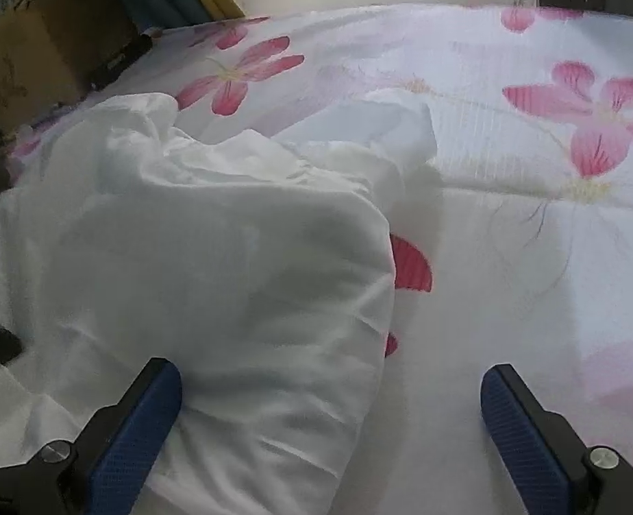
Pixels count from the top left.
How far is the flowered bed sheet @ column 575, row 240 from where the picture was taken? [centimetres] Round it.
14cm
Is it the case that the cardboard box @ column 15, row 69 is closer to the camera than the spot at column 526, row 84? Return a boolean.
false
In terms of depth, which comes first from the camera: the spot at column 116, row 44 or the spot at column 318, row 293?
the spot at column 318, row 293
How far away does the spot at column 222, row 1 sit from the point where this was shot? [centimetres] Round it.
36cm
hey which is further back, the spot at column 629, row 157 or the spot at column 572, row 367
the spot at column 629, row 157
depth from camera for the spot at column 172, row 398
[centimetres] Round it.
11cm
